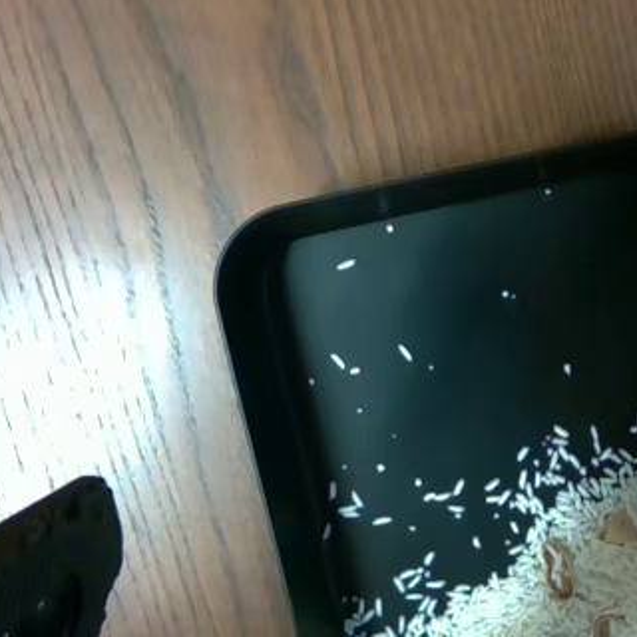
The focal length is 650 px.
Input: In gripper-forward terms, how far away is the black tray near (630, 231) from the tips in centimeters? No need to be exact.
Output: 16 cm
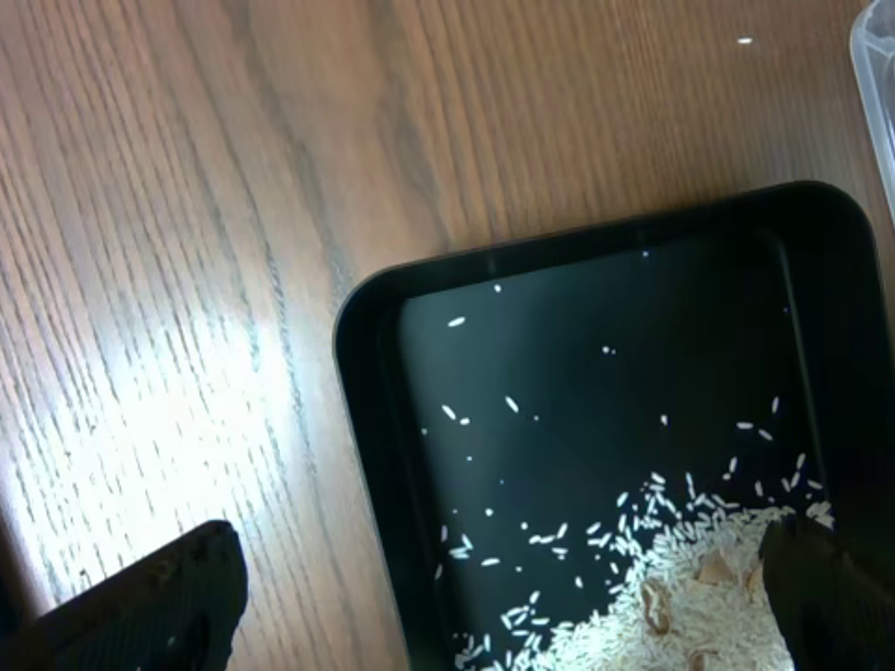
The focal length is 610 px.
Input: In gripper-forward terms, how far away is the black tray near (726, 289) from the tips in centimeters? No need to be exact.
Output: 16 cm
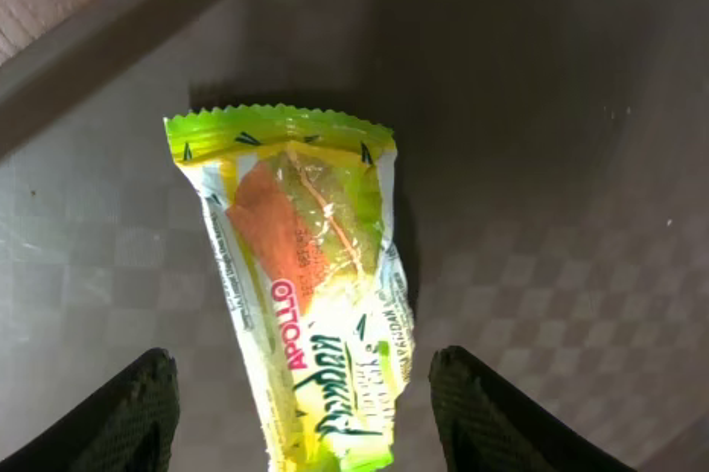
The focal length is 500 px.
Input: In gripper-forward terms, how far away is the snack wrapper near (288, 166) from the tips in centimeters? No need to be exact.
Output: 4 cm
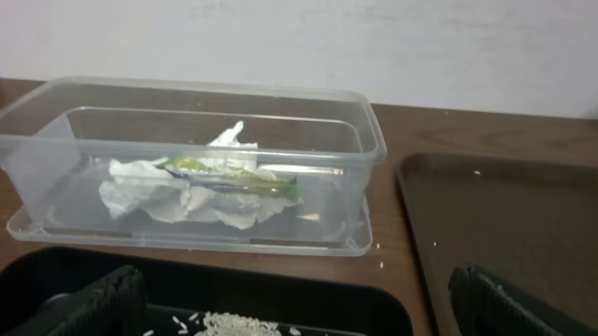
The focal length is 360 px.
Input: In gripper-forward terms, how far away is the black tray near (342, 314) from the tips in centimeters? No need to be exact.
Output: 11 cm
